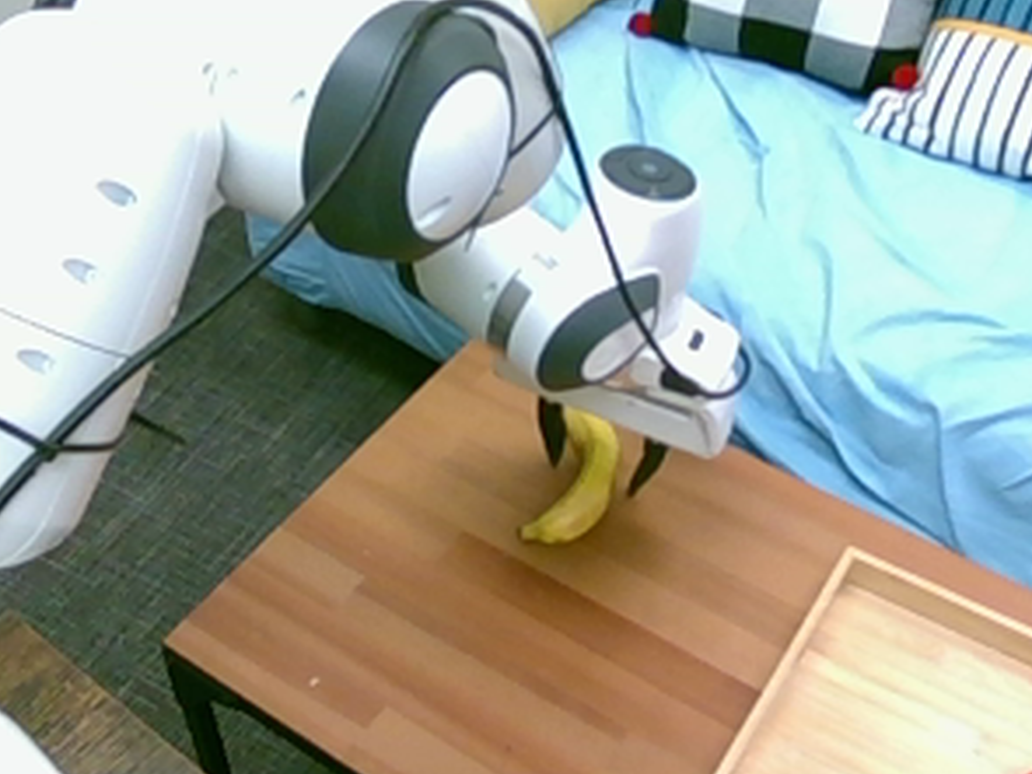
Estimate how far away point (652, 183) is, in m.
0.947
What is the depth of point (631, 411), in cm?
113.1
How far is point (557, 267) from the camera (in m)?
0.942
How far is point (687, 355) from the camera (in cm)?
105.2
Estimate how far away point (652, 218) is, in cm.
93.5
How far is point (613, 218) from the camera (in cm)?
93.9
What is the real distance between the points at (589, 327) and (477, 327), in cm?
8.4
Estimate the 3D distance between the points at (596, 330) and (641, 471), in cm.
29.8
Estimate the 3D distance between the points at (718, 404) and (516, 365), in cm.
19.4
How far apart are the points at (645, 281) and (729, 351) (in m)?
0.144
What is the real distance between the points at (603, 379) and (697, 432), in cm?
18.7
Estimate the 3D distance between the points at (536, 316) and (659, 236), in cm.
9.9
